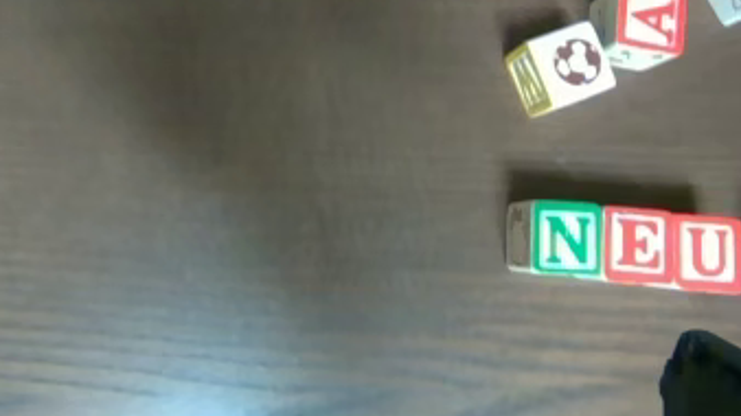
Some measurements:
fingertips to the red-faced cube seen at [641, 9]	268 mm
